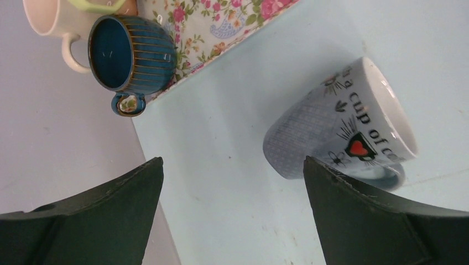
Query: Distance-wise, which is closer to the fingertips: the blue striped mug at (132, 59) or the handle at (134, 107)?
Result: The blue striped mug.
